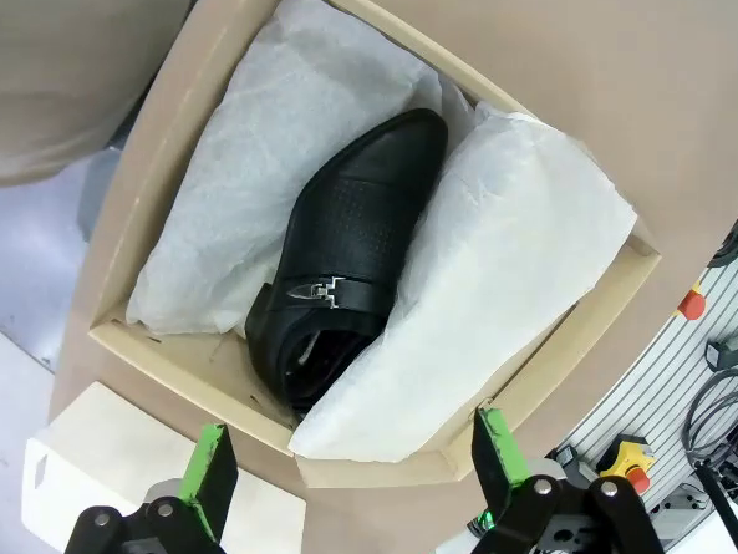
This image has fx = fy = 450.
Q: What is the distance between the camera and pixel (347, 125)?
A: 33 cm.
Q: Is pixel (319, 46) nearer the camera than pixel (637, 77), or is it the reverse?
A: Pixel (319, 46).
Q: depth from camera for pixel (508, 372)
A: 47 cm.
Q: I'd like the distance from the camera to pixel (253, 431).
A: 37 cm.
